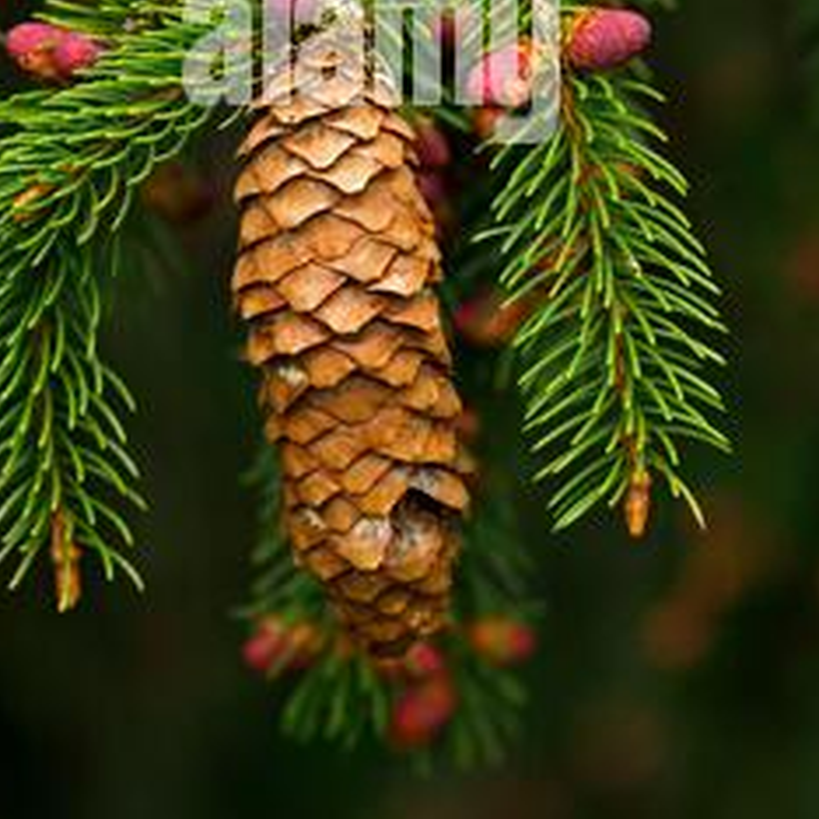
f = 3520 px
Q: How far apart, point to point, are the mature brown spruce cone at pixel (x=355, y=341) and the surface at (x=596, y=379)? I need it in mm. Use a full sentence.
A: distance from the mature brown spruce cone at pixel (x=355, y=341) to the surface at (x=596, y=379) is roughly 47 millimeters
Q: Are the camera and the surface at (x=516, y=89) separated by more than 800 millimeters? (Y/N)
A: N
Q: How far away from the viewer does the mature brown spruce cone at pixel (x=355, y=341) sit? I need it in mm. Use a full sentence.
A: In camera coordinates, the mature brown spruce cone at pixel (x=355, y=341) has a depth of 594 millimeters.
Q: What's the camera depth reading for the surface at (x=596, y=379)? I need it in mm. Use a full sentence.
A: The image puts the surface at (x=596, y=379) at a depth of 613 millimeters.
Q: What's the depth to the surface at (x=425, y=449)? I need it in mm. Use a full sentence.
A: The camera depth at the surface at (x=425, y=449) is 605 millimeters.
